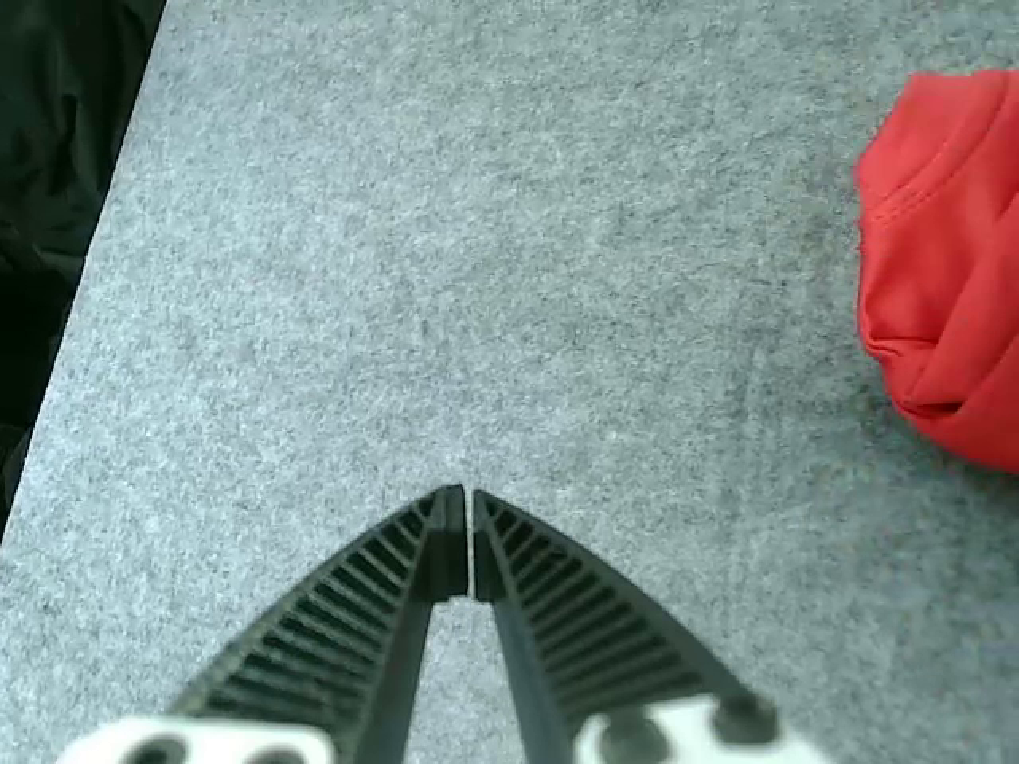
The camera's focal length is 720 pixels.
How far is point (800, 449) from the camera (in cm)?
24.0
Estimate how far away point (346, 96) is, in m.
0.361
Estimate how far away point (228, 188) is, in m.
0.381
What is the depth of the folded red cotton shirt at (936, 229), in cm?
20.5
